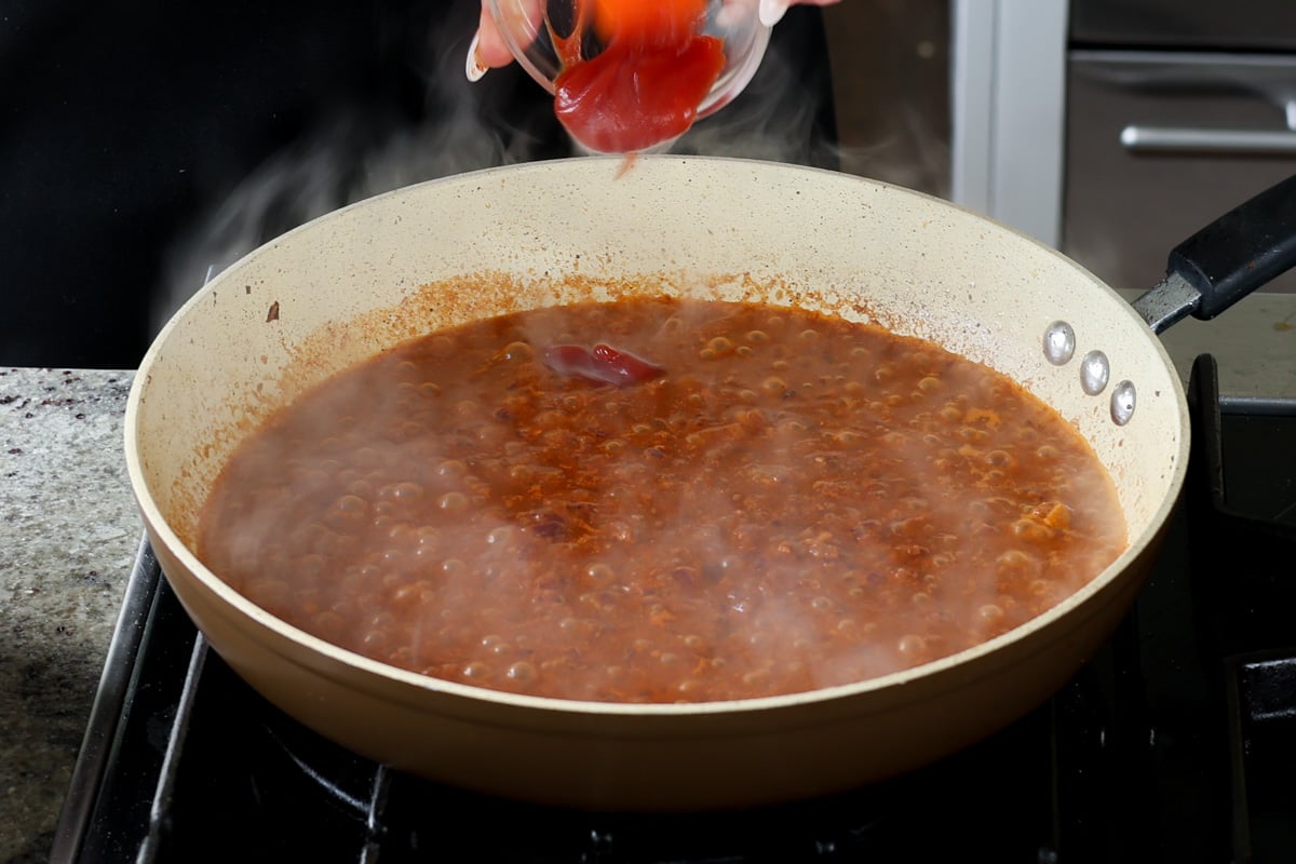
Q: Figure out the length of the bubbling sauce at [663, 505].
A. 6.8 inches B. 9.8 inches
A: B
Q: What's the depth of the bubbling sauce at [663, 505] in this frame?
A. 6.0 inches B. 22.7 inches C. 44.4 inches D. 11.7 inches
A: B
